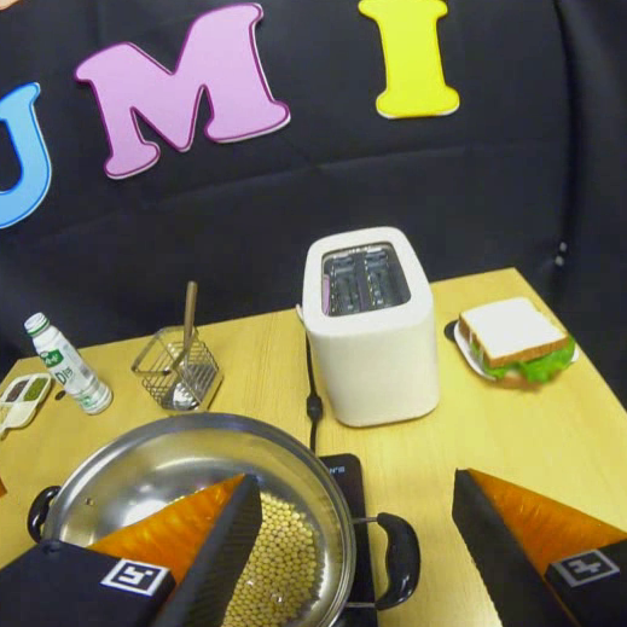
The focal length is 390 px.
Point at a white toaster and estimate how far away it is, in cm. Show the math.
Pixel: (367, 300)
Endpoints: (308, 337), (433, 316)
Apparent size = sqrt((433 - 308)**2 + (337 - 316)**2) = 127 px
True size ~ 11.1 cm
Depth = focal length * true size / apparent size = 390 * 11.1 / 127 = 34.1 cm
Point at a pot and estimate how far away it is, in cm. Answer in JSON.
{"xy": [180, 454], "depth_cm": 31.2}
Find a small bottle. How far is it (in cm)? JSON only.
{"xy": [73, 372], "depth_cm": 47.7}
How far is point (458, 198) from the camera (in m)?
0.744
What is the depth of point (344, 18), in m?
0.512
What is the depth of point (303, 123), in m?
0.627
